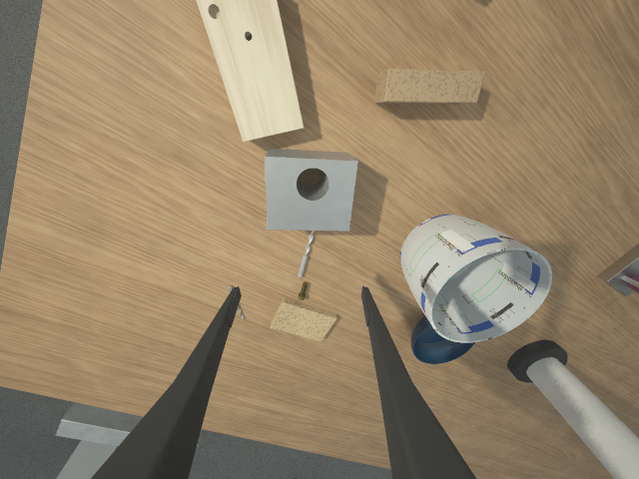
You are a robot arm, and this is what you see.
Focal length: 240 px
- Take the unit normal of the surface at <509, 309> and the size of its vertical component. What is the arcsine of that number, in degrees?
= 1
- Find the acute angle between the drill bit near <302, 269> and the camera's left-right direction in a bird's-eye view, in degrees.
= 75
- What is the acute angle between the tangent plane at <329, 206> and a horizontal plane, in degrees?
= 0
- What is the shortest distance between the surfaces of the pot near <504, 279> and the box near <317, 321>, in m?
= 0.107
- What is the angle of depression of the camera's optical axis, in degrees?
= 62
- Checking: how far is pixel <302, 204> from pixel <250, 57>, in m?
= 0.117
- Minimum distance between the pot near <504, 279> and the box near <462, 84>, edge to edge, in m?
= 0.109
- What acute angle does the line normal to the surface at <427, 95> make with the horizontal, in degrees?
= 90
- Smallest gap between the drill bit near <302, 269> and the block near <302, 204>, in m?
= 0.015
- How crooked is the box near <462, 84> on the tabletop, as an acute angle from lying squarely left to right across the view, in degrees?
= 1
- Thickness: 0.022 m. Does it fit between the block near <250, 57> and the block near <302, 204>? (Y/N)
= N.
